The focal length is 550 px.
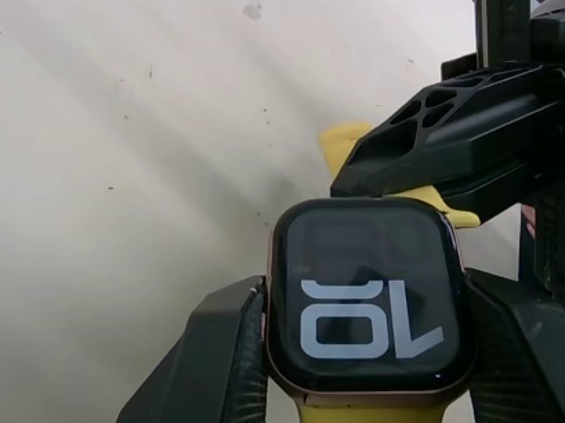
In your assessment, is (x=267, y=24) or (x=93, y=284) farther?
(x=267, y=24)

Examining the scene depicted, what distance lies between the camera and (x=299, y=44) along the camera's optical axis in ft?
0.954

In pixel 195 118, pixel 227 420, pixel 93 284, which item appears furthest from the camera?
pixel 195 118

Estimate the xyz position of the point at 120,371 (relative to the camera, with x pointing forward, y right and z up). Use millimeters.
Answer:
(139, -41, -41)

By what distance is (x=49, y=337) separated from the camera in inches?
5.24

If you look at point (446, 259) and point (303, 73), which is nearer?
point (446, 259)

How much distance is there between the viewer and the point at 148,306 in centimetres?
15.4

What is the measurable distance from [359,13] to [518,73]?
26.0 cm

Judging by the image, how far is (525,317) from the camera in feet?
0.239

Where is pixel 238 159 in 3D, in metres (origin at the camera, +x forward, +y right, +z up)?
(0.212, -0.017, 0.020)

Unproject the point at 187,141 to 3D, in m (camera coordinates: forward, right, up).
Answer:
(0.199, -0.034, 0.025)

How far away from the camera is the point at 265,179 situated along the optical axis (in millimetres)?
216

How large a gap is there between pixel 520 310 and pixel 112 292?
0.360 feet

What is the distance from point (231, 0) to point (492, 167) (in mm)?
186

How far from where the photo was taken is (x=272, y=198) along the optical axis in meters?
0.212

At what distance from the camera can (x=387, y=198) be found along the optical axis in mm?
105

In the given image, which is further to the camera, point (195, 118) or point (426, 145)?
point (195, 118)

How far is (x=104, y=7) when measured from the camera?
20.9 cm

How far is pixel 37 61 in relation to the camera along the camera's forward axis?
0.579 ft

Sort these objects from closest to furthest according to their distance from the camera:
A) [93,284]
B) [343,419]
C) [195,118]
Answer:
[343,419]
[93,284]
[195,118]

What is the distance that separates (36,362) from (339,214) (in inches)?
3.17

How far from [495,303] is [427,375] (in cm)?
1.5

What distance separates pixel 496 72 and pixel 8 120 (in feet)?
0.441
